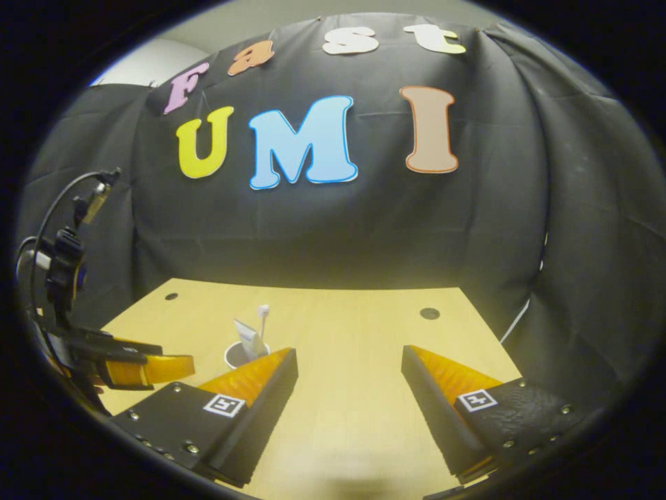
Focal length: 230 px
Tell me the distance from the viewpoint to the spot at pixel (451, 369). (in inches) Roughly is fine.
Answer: 4
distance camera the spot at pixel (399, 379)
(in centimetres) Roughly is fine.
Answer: 29
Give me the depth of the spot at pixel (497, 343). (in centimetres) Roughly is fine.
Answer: 33
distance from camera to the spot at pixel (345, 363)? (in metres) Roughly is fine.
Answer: 0.34
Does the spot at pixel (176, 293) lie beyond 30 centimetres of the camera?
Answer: yes
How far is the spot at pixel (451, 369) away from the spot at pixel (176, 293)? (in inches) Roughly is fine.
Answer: 32
